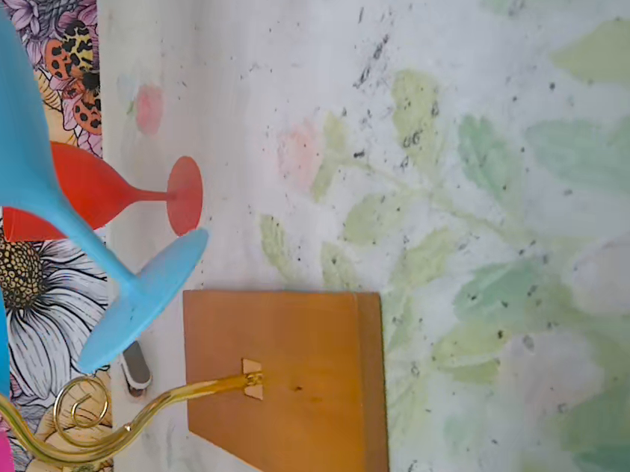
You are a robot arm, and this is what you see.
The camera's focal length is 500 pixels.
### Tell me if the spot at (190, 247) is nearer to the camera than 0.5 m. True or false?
True

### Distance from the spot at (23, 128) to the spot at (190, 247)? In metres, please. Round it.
~0.08 m

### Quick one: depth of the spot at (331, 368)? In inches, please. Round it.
~12 in

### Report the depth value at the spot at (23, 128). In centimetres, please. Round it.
~16 cm

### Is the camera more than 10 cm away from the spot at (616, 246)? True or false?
True

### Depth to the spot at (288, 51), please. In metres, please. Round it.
~0.36 m

